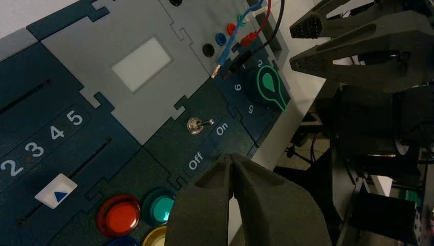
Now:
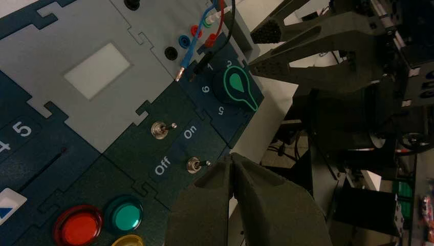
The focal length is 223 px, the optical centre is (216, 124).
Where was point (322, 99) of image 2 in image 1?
[347, 102]
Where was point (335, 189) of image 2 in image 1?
[352, 193]
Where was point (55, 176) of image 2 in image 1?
[100, 164]
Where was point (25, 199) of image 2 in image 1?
[75, 185]
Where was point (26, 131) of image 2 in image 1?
[78, 120]
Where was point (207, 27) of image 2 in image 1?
[241, 25]
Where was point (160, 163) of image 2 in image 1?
[194, 158]
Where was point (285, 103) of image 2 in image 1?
[305, 105]
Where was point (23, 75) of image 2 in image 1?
[77, 65]
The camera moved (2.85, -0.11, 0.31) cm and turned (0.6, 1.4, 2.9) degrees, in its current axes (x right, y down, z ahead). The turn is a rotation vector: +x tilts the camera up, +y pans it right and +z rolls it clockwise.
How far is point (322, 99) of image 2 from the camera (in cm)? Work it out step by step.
Match in image 1: (347, 102)
Lens distortion: small
Corrected for the turn = (347, 102) rotated by (-0.6, -1.4, -2.9) degrees = (338, 98)
Disparity in x = 338 − 322 = 16 px
Pixels from centre = 338 − 216 = 122 px
Depth = (focal length × move right − pixels from centre × move ahead) ÷ disparity = (223 × 2.85 − 122 × 0.31) ÷ 16 = (635.55 − 37.82) ÷ 16 = 597.73 ÷ 16 = 37.4 cm
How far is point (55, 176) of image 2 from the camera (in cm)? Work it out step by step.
Match in image 1: (100, 164)
Lens distortion: small
Corrected for the turn = (100, 164) rotated by (-0.6, -1.4, -2.9) degrees = (95, 173)
Disparity in x = 95 − 55 = 40 px
Pixels from centre = 95 − 216 = -121 px
Depth = (focal length × move right − pixels from centre × move ahead) ÷ disparity = (223 × 2.85 − (-121) × 0.31) ÷ 40 = (635.55 − (-37.51)) ÷ 40 = 673.06 ÷ 40 = 16.8 cm
